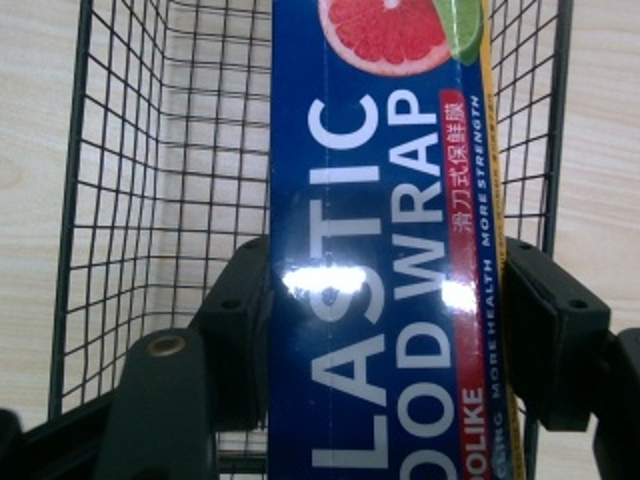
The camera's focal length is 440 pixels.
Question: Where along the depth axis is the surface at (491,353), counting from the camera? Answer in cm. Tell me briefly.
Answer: The scene depth at the surface at (491,353) is 7.4 centimeters.

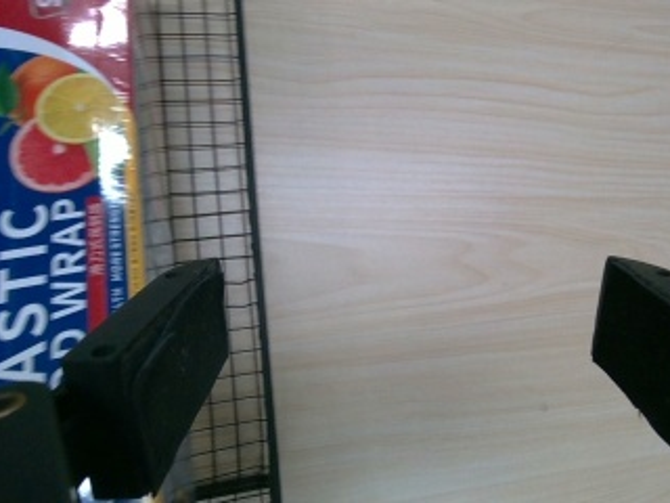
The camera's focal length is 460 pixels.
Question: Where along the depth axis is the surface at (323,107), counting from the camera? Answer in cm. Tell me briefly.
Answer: The scene depth at the surface at (323,107) is 28.0 centimeters.

